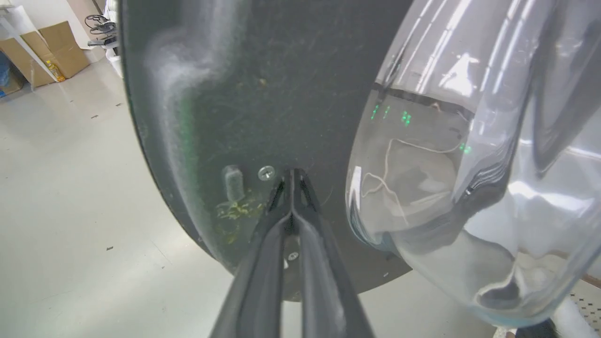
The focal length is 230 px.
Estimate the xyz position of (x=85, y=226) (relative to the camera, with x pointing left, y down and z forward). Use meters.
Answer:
(0.728, 0.214, 0.755)

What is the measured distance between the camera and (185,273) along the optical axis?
0.654 meters

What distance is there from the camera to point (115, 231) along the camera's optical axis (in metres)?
0.755

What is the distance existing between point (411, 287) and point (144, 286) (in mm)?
720

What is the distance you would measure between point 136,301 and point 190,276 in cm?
15.3

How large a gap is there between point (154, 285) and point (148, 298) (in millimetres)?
36

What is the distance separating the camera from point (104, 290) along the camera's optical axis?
2.039 ft

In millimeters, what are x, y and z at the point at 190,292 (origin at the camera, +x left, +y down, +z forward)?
(293, 351, 616)

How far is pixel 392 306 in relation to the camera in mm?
509

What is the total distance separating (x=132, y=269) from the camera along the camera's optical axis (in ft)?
2.241

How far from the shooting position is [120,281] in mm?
653

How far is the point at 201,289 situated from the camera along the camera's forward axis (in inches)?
24.25

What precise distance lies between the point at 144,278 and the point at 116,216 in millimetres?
276

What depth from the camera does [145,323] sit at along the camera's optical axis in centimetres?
56.9
